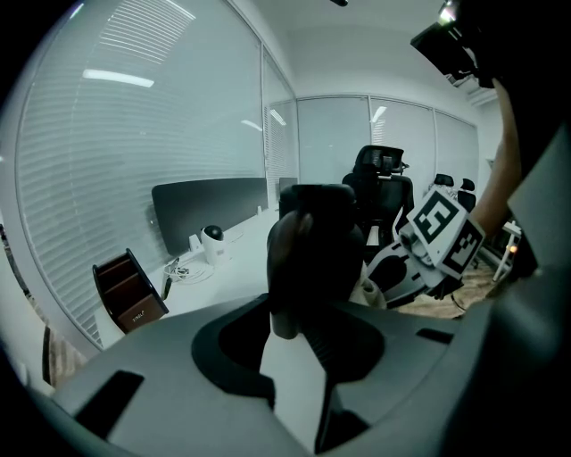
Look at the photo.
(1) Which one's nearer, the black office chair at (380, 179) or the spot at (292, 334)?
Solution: the spot at (292, 334)
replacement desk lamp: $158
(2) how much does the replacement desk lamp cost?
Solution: the replacement desk lamp costs $158.
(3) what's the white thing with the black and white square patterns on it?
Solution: it's a block with printed square markers, like the ones used for tracking.
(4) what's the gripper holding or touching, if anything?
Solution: it seems to be holding a dark, blurry object between its jaws.
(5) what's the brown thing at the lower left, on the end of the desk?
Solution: a desk organizer with compartments
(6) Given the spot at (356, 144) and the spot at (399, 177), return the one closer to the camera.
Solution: the spot at (399, 177)
